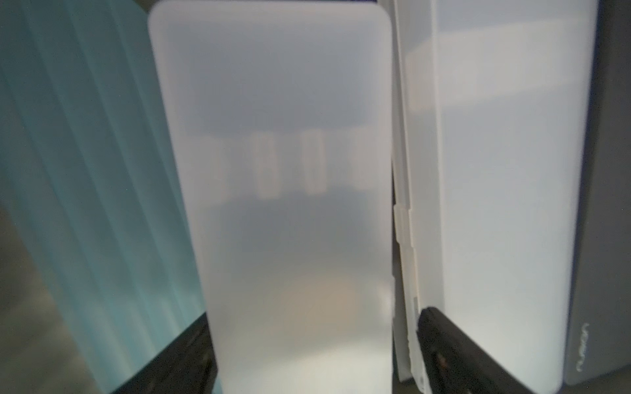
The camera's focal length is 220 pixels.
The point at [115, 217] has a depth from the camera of 94 millimeters.
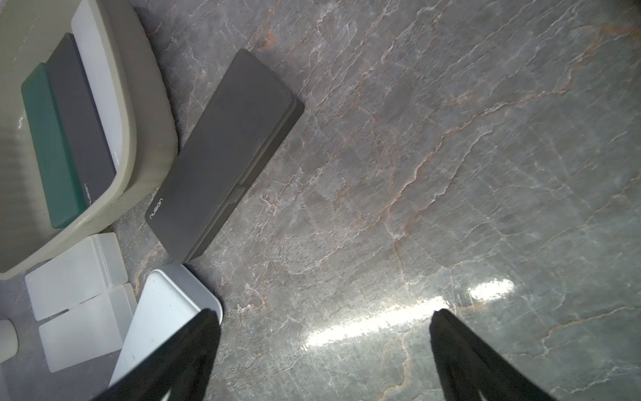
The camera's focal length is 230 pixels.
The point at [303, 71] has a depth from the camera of 196 millimeters.
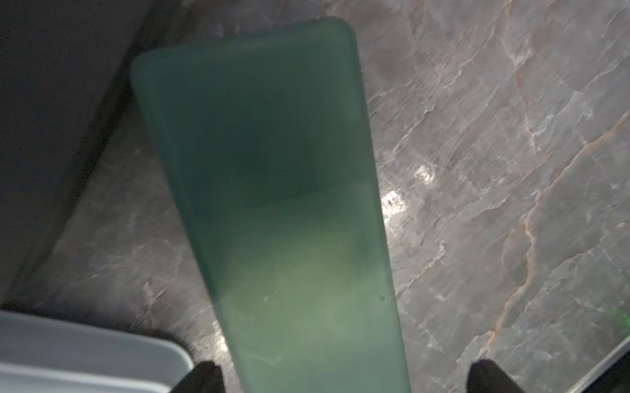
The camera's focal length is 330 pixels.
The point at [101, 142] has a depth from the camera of 125 millimeters.
